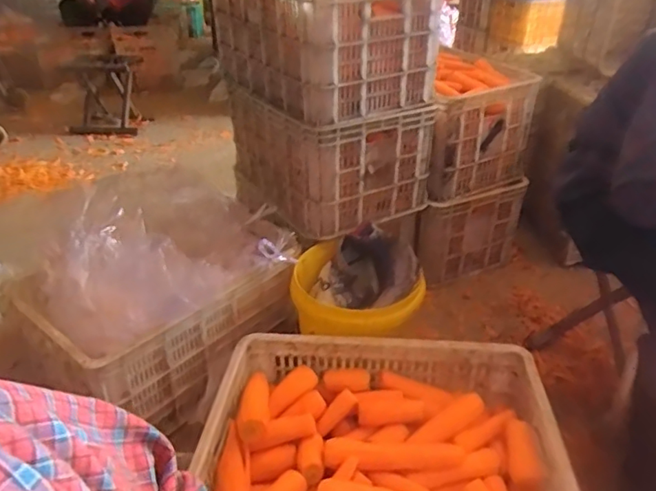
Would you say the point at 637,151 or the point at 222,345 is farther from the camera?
the point at 222,345

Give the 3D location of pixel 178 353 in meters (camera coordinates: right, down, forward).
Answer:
(-0.272, 0.196, 1.003)

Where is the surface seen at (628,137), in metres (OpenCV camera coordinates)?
(0.481, -0.172, 0.806)

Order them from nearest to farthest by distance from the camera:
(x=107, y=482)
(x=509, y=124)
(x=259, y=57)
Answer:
(x=107, y=482), (x=259, y=57), (x=509, y=124)

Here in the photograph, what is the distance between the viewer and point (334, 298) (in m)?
1.120

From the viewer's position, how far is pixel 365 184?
1144 mm

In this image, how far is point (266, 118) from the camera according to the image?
1.155 m

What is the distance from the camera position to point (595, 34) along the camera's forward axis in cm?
136.0

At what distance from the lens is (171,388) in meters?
1.049

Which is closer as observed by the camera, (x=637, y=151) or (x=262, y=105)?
(x=637, y=151)

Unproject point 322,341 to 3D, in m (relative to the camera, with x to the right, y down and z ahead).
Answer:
(-0.008, 0.165, 0.927)

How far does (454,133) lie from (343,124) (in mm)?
310

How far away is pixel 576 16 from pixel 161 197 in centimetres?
126.0

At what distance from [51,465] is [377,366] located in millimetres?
770

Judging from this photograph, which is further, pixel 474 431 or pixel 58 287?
pixel 58 287

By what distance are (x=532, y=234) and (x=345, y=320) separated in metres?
0.817

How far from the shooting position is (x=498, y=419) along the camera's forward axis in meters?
0.856

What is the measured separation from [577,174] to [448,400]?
0.493m

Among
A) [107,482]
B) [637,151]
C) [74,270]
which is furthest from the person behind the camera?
[74,270]

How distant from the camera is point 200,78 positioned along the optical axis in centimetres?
271.2

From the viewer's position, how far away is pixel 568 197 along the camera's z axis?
38.92 inches

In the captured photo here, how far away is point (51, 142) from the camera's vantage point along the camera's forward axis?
2.221 metres

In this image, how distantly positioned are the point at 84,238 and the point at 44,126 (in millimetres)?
1609
